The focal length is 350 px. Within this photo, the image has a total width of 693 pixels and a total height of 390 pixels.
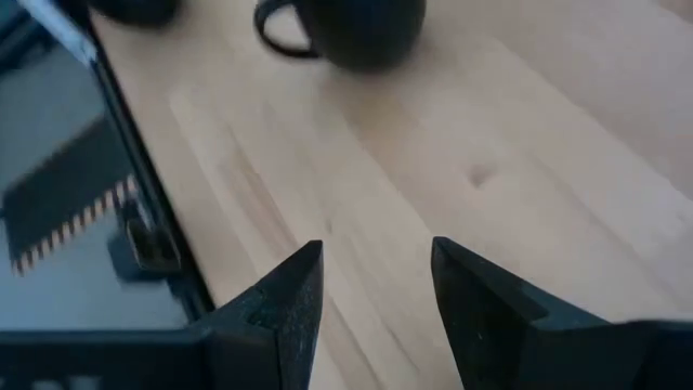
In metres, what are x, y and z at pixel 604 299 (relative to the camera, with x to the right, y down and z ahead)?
(0.165, 0.066, 0.222)

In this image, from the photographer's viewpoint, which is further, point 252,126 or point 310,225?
point 252,126

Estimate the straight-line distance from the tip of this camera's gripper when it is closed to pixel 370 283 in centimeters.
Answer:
16.9

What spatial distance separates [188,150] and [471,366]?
0.351 m

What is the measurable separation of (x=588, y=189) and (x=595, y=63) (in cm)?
9.8

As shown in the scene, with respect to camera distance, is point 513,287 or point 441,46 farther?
point 441,46

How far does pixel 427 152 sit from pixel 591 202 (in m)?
0.119

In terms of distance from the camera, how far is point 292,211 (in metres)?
0.307

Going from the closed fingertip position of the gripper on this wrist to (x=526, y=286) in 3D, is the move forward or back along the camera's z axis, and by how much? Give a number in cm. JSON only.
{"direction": "back", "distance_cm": 3.6}

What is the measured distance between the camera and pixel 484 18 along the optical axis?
0.975 feet

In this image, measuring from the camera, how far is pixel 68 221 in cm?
38.9

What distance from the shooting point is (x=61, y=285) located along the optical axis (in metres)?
0.368

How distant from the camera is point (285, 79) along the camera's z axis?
0.347 meters

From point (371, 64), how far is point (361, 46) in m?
0.023

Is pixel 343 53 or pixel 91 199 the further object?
pixel 91 199

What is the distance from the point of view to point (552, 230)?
241 mm

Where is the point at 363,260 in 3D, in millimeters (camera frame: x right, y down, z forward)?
(13, 51, 277)

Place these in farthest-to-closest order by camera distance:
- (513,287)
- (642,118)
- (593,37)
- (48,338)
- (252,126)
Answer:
(252,126) > (593,37) > (642,118) > (513,287) > (48,338)

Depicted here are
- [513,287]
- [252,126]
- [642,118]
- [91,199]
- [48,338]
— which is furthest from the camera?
[91,199]

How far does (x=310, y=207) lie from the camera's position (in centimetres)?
30.3

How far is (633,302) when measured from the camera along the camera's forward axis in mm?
217

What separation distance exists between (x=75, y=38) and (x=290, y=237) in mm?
410

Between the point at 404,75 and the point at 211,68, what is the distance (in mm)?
215

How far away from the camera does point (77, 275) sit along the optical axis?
36.5 centimetres

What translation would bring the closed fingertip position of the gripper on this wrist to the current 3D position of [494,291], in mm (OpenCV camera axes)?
(19, 1, -38)

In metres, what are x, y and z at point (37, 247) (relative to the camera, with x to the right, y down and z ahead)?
(-0.352, 0.059, 0.395)

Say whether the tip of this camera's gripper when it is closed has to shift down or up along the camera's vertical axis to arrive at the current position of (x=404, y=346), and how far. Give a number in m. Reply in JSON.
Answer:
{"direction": "down", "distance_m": 0.090}
